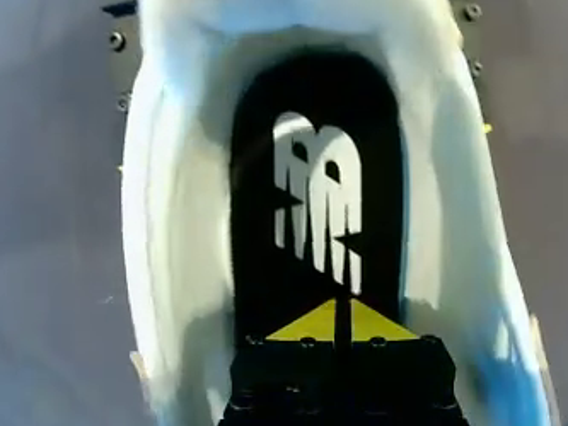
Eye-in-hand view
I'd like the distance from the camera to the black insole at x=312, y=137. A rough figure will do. 0.11 m.
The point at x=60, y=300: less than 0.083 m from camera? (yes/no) No.
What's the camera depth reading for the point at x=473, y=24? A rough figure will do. 0.09 m.
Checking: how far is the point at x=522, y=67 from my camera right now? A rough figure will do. 0.13 m.
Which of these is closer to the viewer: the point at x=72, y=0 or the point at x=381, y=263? The point at x=381, y=263.
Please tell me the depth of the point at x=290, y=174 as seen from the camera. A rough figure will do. 0.12 m.
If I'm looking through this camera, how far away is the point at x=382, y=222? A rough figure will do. 0.11 m.
